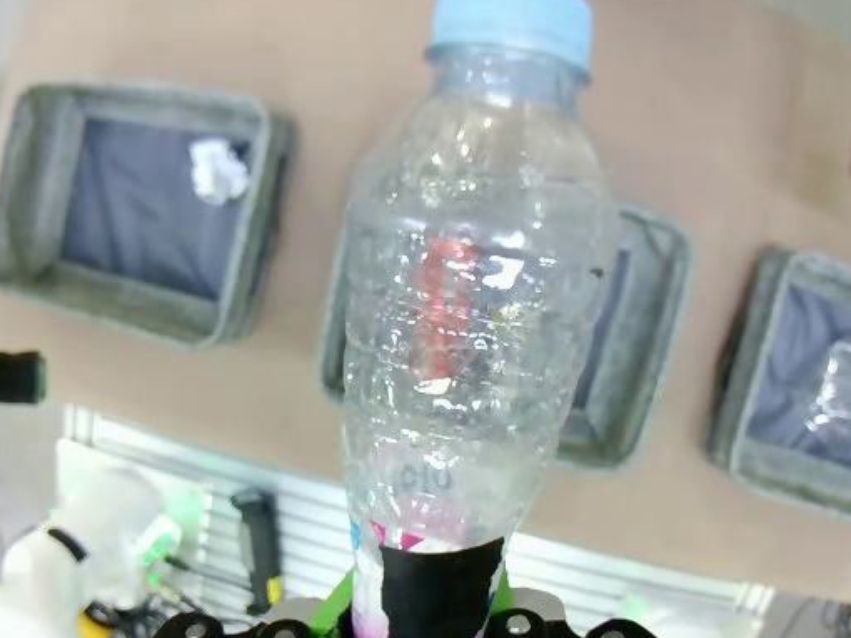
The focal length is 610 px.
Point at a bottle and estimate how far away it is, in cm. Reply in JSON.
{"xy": [479, 217], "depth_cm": 8.2}
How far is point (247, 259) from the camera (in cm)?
51.3
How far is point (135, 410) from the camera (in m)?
0.634
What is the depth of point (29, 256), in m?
0.579
